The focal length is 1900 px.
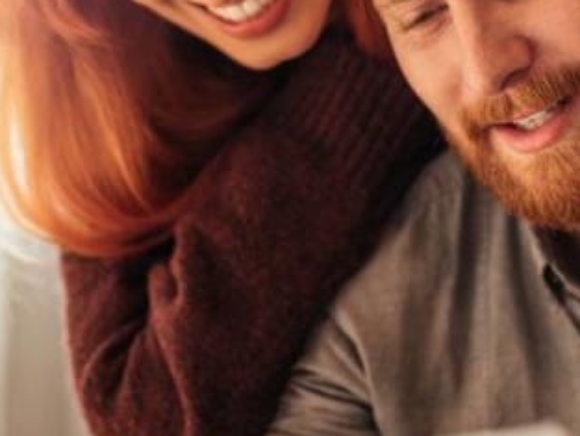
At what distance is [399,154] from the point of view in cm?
142

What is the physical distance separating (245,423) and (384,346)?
116mm

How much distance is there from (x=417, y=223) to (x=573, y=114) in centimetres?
21

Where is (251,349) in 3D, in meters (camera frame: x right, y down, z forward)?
(-0.03, 0.09, 1.37)

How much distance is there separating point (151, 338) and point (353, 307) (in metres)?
0.16

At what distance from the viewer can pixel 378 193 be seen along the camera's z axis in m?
1.41

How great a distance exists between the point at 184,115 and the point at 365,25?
0.58 feet

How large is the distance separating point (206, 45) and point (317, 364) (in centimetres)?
32

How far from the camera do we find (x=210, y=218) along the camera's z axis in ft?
4.63

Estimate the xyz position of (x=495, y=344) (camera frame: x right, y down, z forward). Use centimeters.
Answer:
(15, 9, 137)

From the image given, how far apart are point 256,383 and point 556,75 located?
1.07 ft

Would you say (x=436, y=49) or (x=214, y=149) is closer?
(x=436, y=49)

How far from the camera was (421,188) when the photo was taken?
1425mm

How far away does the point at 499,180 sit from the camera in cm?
126

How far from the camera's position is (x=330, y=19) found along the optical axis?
1.46 meters

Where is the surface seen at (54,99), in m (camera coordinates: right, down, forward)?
(-0.19, -0.09, 1.50)

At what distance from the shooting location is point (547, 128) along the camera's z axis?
123 centimetres

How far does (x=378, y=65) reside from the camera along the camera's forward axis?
1423mm

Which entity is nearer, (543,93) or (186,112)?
(543,93)

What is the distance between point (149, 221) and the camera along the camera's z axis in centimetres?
147

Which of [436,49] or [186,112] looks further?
[186,112]
